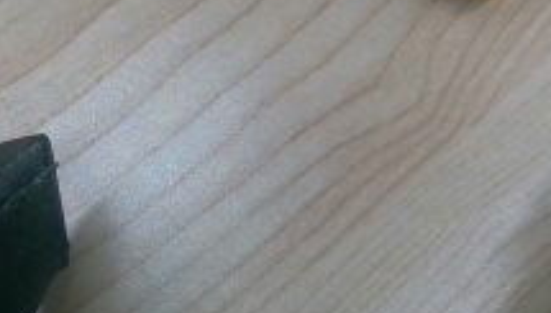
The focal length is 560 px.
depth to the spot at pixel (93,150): 11.2 cm
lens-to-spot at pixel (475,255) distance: 10.2 cm
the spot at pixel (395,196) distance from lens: 10.7 cm
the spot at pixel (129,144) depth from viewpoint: 11.3 cm
